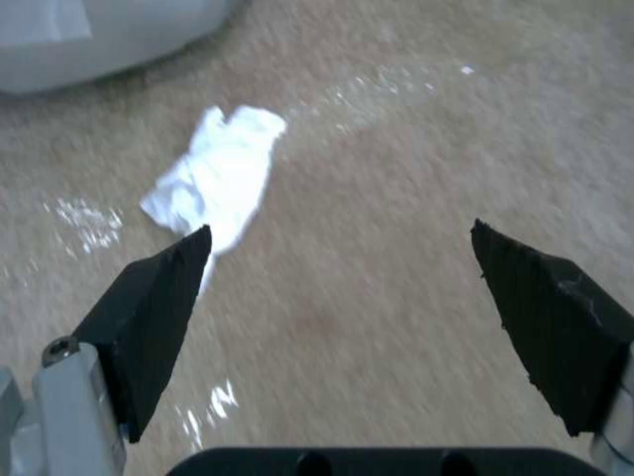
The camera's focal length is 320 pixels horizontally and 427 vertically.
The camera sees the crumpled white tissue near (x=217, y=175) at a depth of 10.6 inches.
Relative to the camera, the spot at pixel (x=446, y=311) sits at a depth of 10.6 inches.
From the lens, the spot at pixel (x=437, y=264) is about 11.0 inches away.
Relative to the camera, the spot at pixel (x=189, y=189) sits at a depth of 10.4 inches.
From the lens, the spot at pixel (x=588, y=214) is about 12.2 inches away.
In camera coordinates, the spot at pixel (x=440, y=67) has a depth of 13.1 inches.
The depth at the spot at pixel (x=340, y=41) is 12.8 inches.
